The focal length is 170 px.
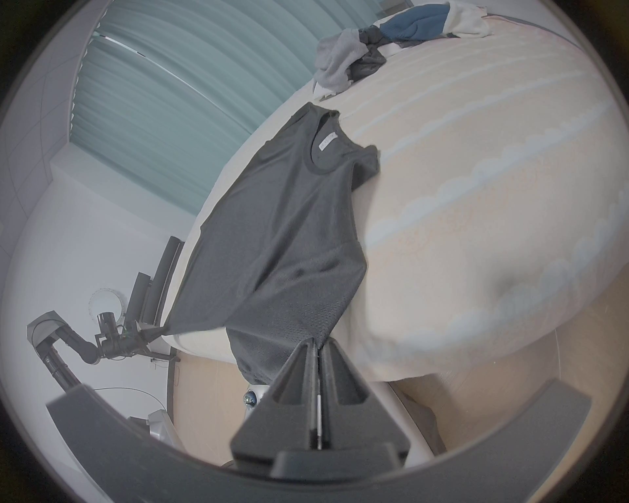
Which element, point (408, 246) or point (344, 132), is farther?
point (344, 132)

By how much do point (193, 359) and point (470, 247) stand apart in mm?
2001

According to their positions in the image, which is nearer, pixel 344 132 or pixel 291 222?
pixel 291 222

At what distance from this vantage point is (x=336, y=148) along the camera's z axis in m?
0.20

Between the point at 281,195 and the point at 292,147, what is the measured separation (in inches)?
5.40

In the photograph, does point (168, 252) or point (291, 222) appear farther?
point (168, 252)

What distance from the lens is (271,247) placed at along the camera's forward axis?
0.546 ft

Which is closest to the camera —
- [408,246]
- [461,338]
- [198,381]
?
[461,338]

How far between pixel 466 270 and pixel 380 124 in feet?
0.62

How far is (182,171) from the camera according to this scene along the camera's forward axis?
1.74m

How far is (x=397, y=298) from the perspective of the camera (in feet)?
0.30

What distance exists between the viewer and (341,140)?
199 millimetres

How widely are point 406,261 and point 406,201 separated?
1.79 inches

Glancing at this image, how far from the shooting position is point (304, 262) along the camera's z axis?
0.447 feet

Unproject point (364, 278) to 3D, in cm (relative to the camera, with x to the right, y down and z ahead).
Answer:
(3.3, 1.8, 11.0)

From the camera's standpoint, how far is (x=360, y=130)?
7.37 inches

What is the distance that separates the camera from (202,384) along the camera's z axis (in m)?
0.97

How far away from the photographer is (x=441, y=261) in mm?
82

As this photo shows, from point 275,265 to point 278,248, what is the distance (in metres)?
0.02

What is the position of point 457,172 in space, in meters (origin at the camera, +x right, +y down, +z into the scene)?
(0.100, -0.055, 0.089)

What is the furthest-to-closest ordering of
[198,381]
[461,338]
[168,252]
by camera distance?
[168,252], [198,381], [461,338]

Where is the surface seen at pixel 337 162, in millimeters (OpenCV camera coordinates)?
(27, -102, 180)

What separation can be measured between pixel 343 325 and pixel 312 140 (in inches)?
10.73
